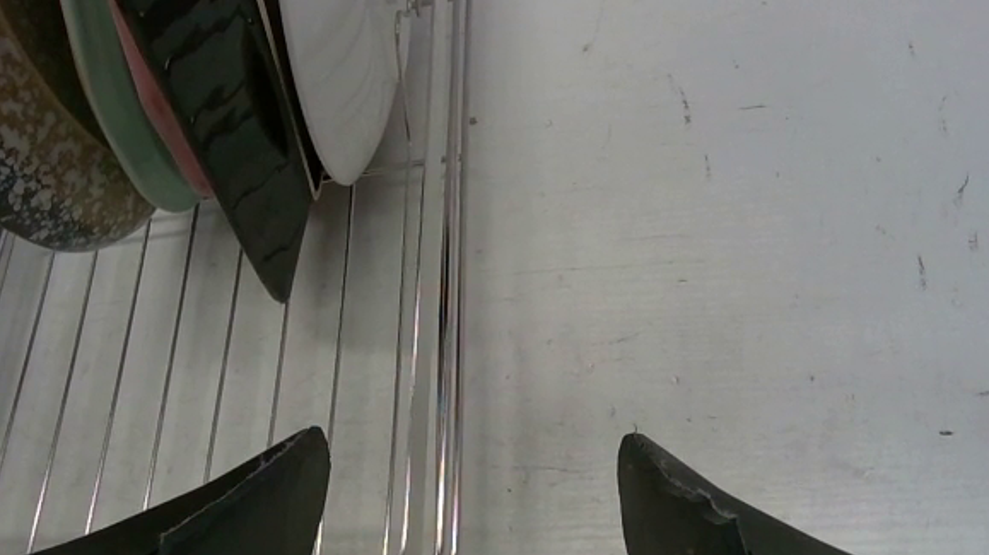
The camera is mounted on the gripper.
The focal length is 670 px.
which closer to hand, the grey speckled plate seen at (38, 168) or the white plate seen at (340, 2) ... white plate
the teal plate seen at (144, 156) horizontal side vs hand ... left
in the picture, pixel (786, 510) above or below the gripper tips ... below
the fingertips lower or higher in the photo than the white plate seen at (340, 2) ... lower
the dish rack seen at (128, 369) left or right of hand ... left
